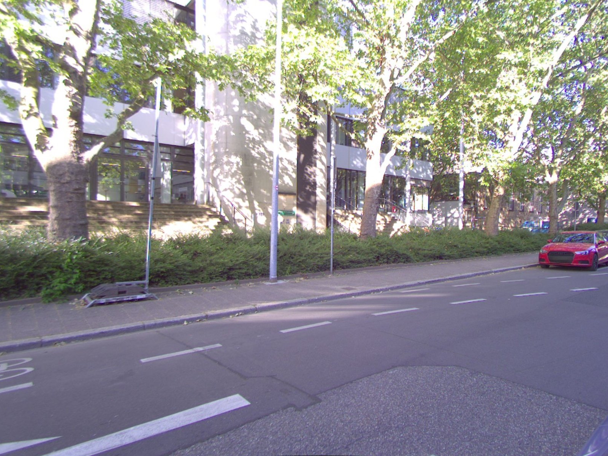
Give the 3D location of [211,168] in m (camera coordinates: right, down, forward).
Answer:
(-4.43, -2.78, 18.33)

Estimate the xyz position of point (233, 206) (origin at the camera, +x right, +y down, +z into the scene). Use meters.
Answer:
(-3.32, -0.98, 18.04)

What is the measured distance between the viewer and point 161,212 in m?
15.6

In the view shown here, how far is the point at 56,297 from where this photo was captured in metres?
6.85

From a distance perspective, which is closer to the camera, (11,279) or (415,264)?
(11,279)

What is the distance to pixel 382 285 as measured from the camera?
366 inches

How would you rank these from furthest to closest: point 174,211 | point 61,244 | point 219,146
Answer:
point 219,146 > point 174,211 > point 61,244

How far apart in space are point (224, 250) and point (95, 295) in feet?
11.7

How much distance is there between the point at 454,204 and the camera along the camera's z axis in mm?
43474

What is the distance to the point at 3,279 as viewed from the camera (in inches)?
256

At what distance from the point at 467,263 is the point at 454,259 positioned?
842 millimetres

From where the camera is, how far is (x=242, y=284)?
8.88 m

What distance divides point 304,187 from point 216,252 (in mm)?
11335

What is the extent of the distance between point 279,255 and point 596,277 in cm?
927

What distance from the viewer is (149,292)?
25.1ft

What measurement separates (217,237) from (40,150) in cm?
433

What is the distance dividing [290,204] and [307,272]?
9857 mm

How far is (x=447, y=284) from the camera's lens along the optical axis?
32.3 ft

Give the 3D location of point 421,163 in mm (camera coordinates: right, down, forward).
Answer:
(10884, -5761, 34365)

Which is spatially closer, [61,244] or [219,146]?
[61,244]

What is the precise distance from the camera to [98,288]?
6.93 m

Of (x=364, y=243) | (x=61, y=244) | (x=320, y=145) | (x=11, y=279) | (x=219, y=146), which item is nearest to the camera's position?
(x=11, y=279)

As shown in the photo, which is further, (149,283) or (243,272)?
(243,272)
